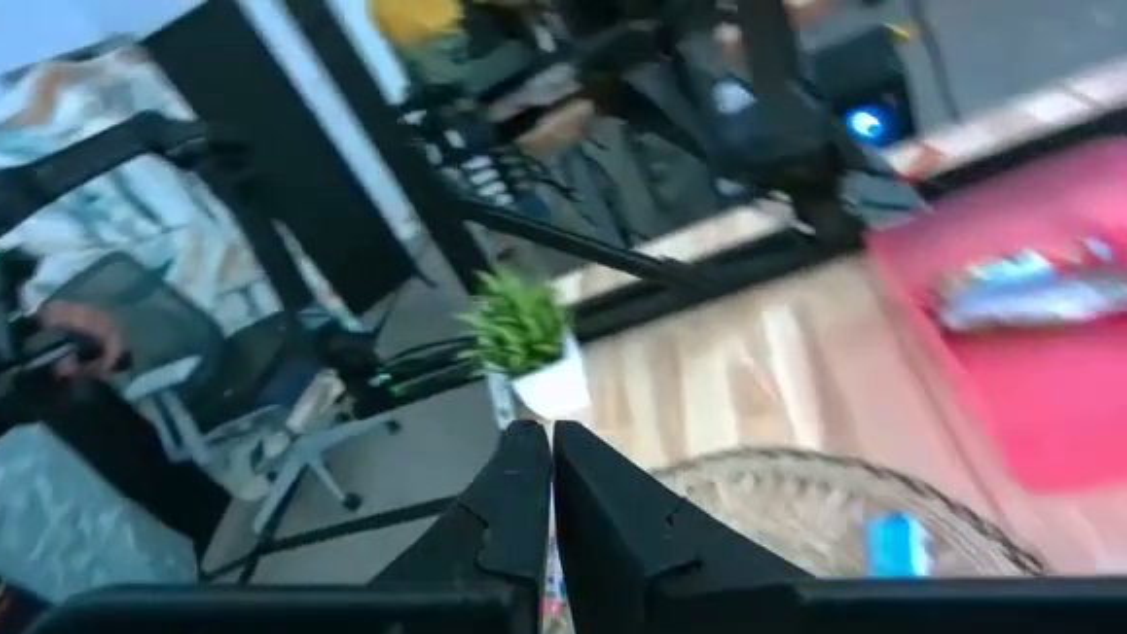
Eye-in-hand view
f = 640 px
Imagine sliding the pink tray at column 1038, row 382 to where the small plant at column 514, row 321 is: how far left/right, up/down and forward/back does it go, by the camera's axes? Left by 35.3 centimeters / up by 4.8 centimeters / forward by 18.3 centimeters.
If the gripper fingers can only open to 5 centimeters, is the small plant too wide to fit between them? Yes.
